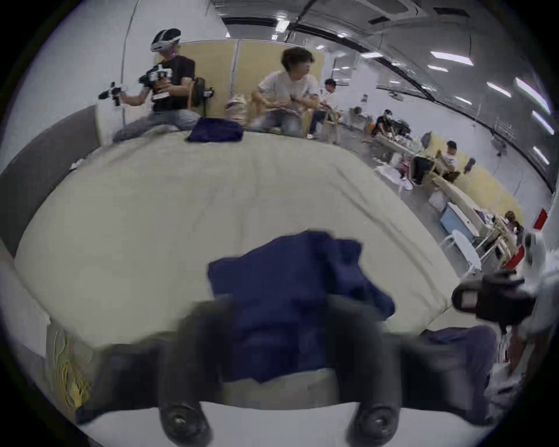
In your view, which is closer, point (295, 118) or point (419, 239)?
point (419, 239)

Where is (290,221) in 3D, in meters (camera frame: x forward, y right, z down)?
(0.400, 0.027, -0.008)

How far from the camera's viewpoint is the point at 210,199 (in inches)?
16.17

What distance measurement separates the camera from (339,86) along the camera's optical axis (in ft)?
16.762

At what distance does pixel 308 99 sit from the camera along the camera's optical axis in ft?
3.656

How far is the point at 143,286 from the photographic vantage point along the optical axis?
215mm

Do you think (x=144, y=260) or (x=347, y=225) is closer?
(x=144, y=260)

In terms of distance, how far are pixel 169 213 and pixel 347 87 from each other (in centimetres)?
817.3

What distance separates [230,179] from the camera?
494 mm

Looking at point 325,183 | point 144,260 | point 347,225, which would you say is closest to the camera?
point 144,260

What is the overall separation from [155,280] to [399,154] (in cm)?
418.1

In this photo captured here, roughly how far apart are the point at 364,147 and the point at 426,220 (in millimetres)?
2939

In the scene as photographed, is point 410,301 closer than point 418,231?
Yes

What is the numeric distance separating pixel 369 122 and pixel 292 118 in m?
7.310

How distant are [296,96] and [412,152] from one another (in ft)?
9.453

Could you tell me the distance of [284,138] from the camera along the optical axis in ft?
3.190

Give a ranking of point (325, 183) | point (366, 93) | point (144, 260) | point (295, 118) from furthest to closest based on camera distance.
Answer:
point (366, 93) > point (295, 118) > point (325, 183) > point (144, 260)

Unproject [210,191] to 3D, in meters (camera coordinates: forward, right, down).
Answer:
(0.437, -0.195, -0.094)

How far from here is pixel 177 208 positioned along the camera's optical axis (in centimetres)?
36.6

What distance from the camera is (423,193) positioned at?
2.448 m

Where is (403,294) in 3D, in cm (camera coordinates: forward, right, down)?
(28.8, 28.6, 16.2)

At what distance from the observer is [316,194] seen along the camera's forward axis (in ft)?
1.692

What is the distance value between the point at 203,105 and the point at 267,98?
2.551 ft
